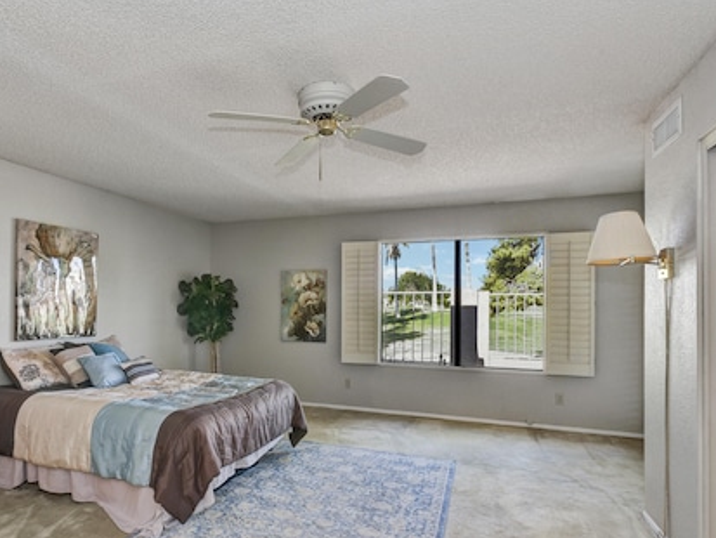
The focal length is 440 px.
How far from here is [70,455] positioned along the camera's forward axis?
2819 millimetres

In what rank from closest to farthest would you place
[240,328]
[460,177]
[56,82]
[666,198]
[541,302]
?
1. [56,82]
2. [666,198]
3. [460,177]
4. [541,302]
5. [240,328]

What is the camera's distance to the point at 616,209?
549 centimetres

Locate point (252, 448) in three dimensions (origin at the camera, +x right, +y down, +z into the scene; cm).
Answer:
(-85, 143, 334)

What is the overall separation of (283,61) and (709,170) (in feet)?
7.42

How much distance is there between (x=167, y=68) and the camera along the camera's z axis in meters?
2.44

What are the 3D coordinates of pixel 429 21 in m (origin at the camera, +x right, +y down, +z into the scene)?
(0.30, -1.11, 2.20)

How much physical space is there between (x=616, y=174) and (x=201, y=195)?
170 inches

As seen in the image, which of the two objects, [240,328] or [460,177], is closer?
[460,177]

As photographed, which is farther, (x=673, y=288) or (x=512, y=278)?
(x=512, y=278)

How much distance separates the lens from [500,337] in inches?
227

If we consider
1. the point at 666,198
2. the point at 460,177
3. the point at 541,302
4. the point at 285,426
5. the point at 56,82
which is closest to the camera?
the point at 56,82

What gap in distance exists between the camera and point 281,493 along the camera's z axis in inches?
125

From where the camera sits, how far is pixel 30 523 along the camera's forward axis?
99.2 inches

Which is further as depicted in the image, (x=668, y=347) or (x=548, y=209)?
(x=548, y=209)

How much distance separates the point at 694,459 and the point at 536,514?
3.58ft

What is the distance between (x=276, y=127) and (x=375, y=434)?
3.39 m

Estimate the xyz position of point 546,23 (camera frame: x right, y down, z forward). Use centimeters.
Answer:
(84, -111, 229)

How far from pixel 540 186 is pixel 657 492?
3169 mm

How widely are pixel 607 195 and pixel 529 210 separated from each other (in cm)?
80

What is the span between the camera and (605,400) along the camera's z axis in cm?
535

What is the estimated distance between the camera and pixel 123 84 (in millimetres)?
2580

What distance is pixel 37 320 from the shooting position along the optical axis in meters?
3.85
